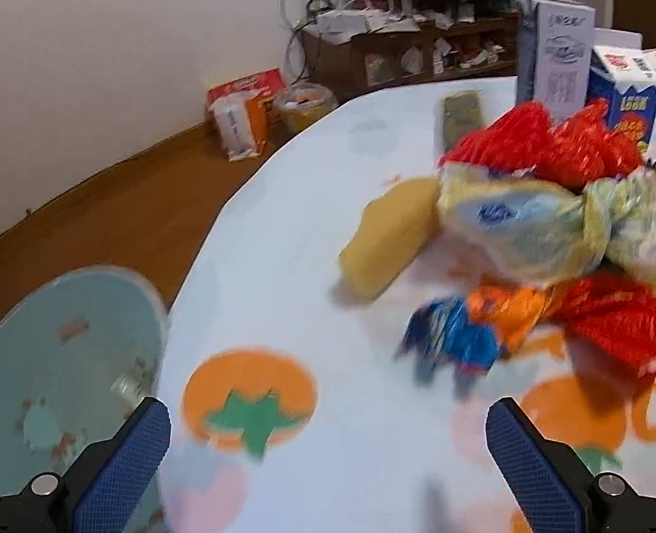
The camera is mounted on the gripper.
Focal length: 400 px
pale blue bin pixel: column 64, row 377
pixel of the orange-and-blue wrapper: column 463, row 328
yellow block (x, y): column 386, row 241
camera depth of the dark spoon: No dark spoon visible.
